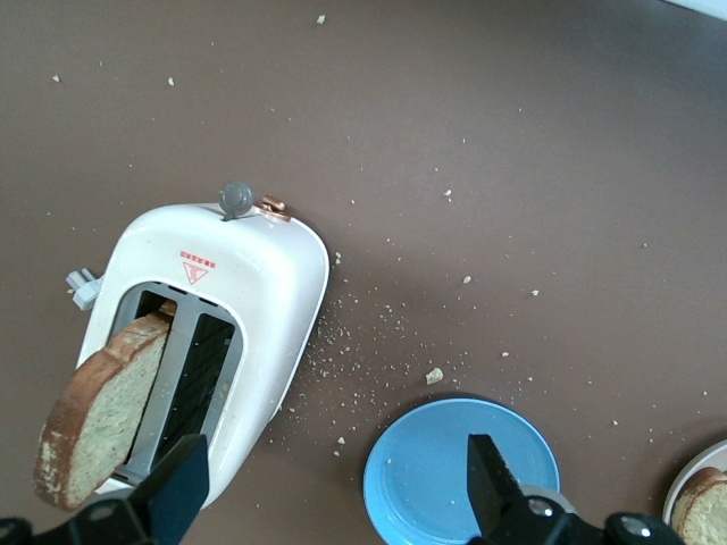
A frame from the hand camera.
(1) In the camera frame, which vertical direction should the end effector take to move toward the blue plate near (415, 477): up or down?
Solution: down
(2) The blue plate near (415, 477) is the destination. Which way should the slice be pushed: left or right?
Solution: right
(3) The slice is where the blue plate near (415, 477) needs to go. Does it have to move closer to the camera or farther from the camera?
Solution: closer
